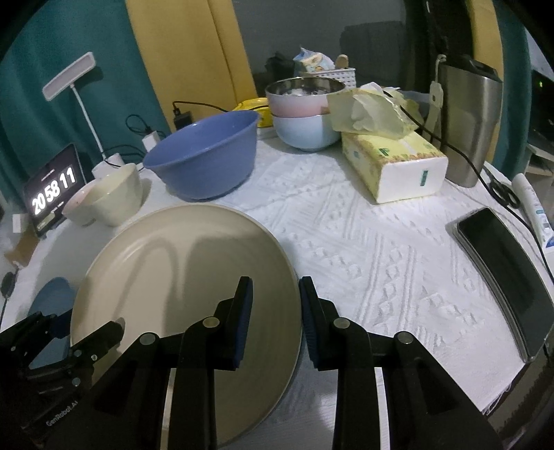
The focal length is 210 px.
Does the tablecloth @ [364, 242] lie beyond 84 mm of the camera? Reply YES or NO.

YES

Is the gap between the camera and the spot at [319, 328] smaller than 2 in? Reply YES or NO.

NO

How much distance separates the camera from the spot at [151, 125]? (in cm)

42.1 cm

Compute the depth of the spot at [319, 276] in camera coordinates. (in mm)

165 mm

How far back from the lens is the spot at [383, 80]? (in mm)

794 mm

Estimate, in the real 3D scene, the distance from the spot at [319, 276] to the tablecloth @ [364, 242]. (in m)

0.052 m

